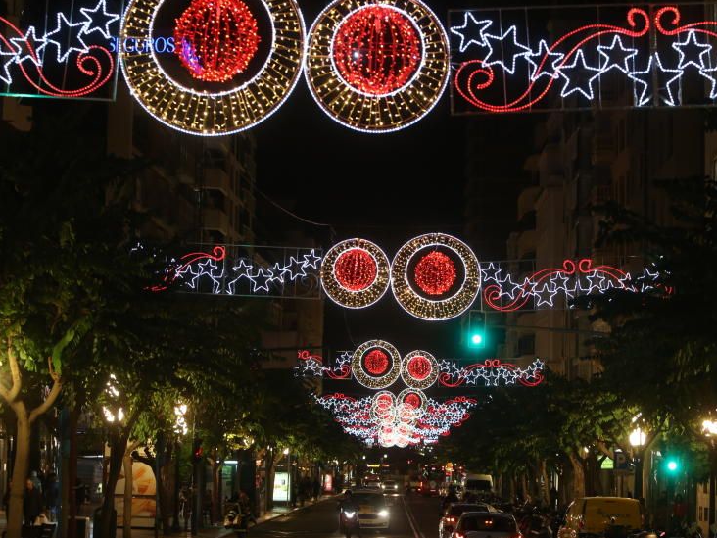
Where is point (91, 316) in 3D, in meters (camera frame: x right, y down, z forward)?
(-5.36, 0.95, 30.60)

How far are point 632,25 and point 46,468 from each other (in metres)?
53.0

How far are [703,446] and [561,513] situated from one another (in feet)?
53.6

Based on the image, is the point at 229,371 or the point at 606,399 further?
the point at 606,399

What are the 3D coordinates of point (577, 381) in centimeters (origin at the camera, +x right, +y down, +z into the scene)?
(935, 481, 6473)

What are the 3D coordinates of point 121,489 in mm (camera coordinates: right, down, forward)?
(-9838, 9167, 63286)

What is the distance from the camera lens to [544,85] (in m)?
24.5

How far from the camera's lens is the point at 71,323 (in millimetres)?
30795

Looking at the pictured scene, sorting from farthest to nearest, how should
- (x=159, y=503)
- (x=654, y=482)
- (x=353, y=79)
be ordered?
(x=654, y=482), (x=159, y=503), (x=353, y=79)

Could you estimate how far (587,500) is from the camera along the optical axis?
4014cm

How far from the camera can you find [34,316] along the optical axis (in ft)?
101

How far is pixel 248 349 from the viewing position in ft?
172

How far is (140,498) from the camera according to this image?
5899cm

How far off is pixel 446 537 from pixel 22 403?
2119cm

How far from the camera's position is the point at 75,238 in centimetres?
3049

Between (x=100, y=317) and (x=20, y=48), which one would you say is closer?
(x=20, y=48)

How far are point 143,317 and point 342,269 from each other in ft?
26.3

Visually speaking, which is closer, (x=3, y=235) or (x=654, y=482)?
(x=3, y=235)

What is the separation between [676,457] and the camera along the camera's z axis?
51144mm

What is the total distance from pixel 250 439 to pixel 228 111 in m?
53.7

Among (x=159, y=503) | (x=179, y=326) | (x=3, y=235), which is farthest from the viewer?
(x=159, y=503)

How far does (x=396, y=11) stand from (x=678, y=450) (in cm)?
3406

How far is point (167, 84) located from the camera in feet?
61.6
